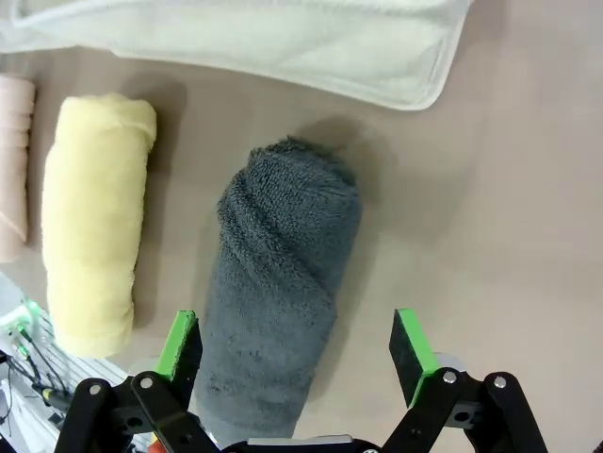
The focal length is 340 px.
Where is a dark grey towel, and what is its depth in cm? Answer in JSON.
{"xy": [289, 209], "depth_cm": 16.5}
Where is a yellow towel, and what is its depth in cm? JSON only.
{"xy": [95, 175], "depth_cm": 19.8}
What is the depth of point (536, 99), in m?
0.17
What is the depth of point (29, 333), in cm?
57.4
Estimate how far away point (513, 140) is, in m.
0.18
